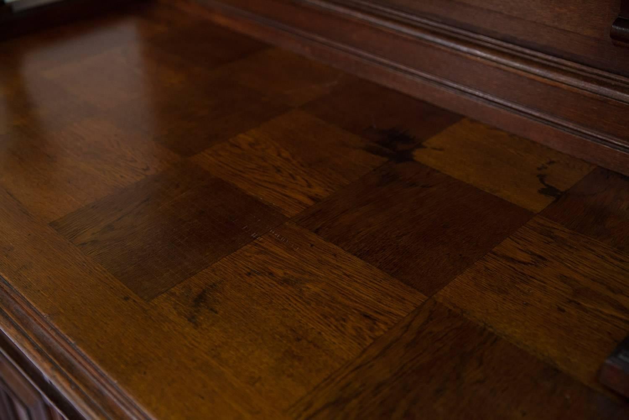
farthest of the dark wood square seen at [414, 222] and the spot at pixel [426, 134] = the spot at pixel [426, 134]
distance from camera to the spot at pixel [113, 119] = 30.8 inches
range the spot at pixel [113, 119] to the dark wood square seen at [414, 222] = 11.0 inches
distance camera to the spot at pixel [245, 83] = 33.1 inches
